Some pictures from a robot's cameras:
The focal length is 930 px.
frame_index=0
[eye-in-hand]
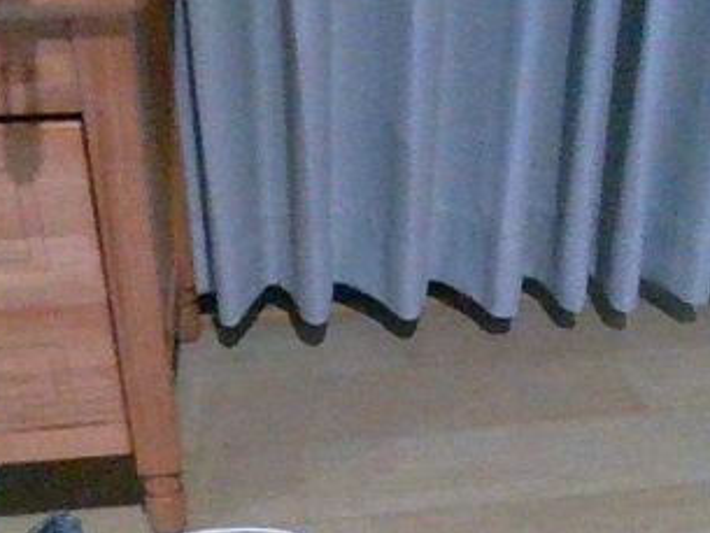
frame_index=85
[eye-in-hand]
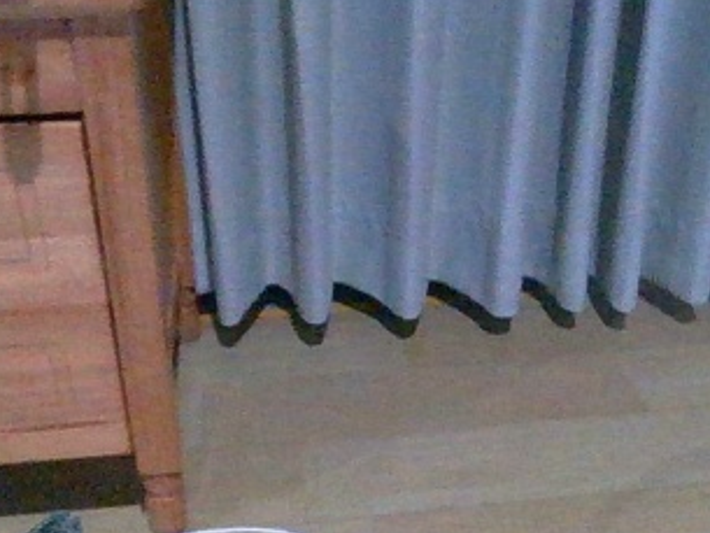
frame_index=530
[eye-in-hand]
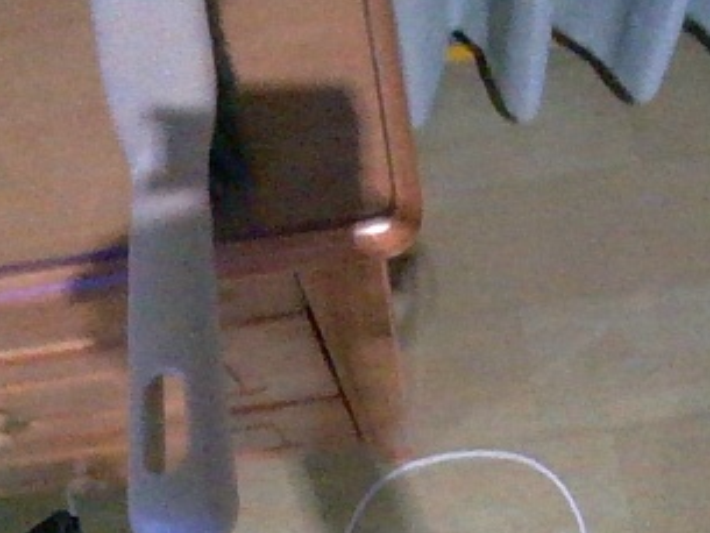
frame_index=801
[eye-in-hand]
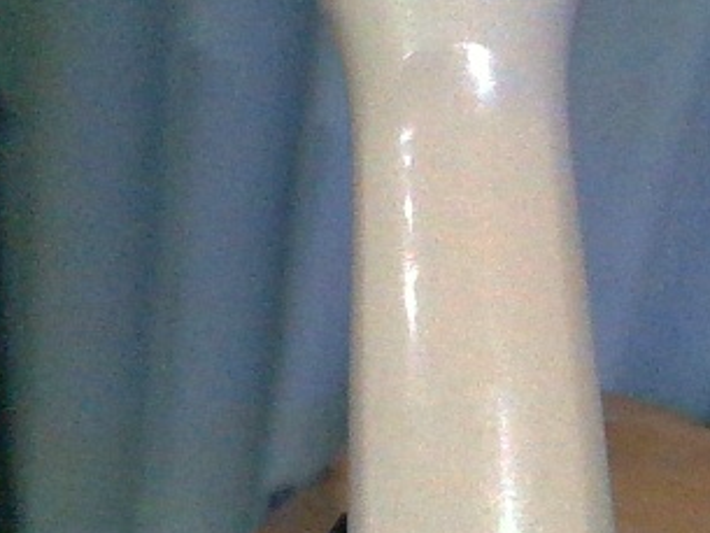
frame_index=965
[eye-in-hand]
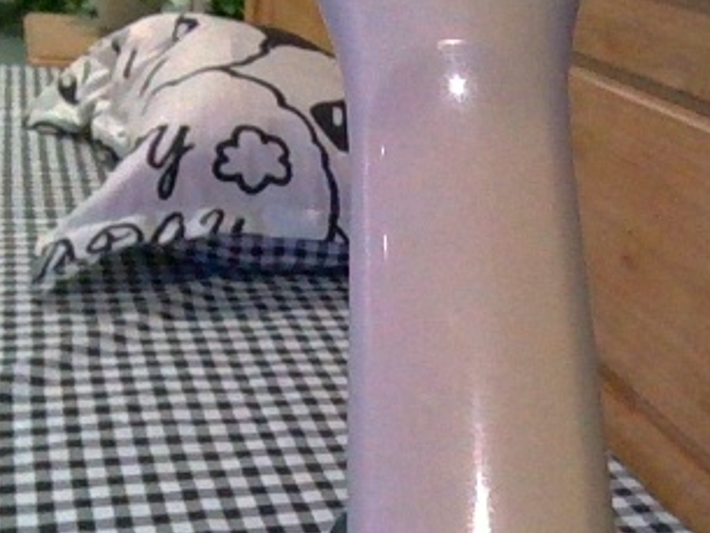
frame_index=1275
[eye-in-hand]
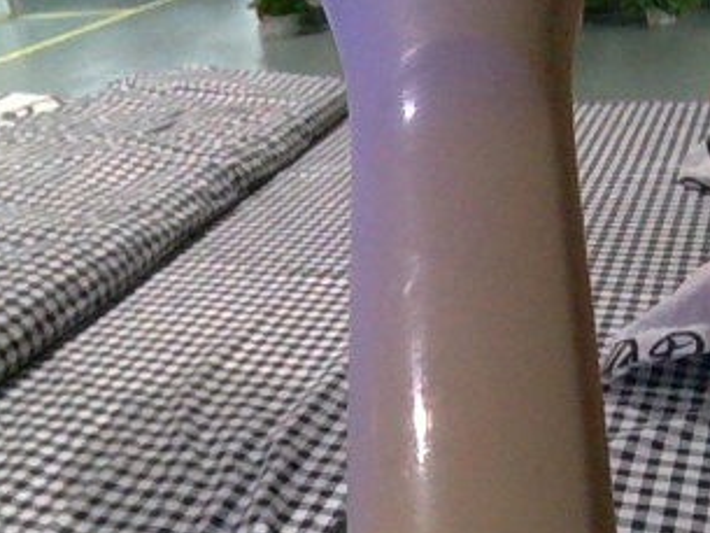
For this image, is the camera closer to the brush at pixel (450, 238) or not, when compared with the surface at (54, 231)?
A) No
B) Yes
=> B
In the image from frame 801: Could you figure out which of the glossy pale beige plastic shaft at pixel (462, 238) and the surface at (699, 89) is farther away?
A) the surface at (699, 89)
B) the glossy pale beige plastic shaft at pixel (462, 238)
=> A
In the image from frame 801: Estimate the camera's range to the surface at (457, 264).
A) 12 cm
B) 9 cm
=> B
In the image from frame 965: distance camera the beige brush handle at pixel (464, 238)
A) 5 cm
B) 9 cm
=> B
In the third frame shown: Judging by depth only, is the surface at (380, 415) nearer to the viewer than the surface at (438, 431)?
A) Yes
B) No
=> A
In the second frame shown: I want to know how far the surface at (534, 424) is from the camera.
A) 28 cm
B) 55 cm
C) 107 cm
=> C
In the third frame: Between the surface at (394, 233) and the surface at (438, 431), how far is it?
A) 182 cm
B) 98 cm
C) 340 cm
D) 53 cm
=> D
